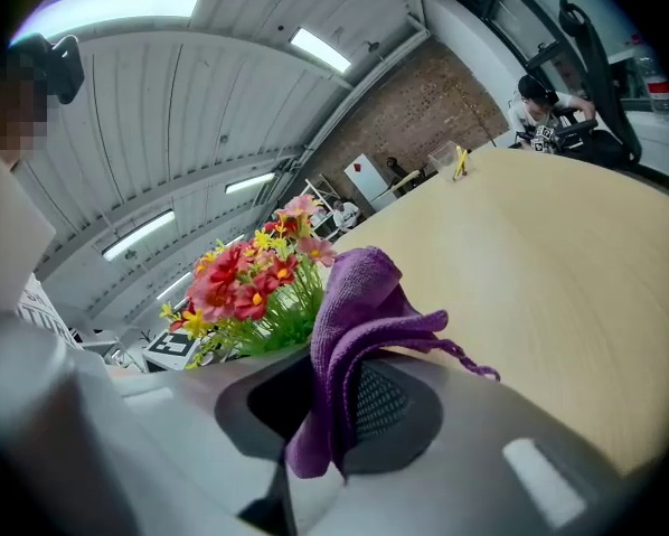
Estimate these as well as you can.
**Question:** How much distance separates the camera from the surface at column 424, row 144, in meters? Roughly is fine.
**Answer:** 2.6

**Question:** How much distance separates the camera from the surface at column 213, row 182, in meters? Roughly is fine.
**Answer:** 2.4

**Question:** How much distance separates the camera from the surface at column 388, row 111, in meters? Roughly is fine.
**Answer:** 2.5

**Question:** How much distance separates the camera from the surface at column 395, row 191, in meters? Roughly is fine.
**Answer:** 2.9

